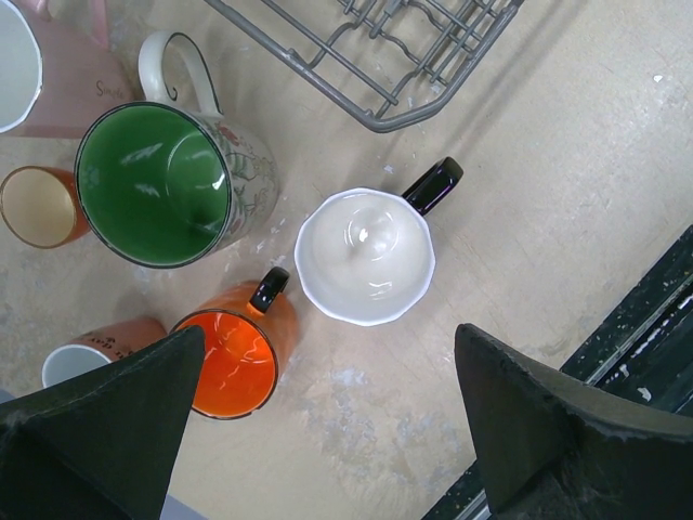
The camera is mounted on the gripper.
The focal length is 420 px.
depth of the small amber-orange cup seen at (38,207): 13.1in
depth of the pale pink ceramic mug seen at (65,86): 10.4in
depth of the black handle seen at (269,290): 11.9in
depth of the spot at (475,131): 13.2in
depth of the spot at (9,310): 16.3in
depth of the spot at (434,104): 9.4in
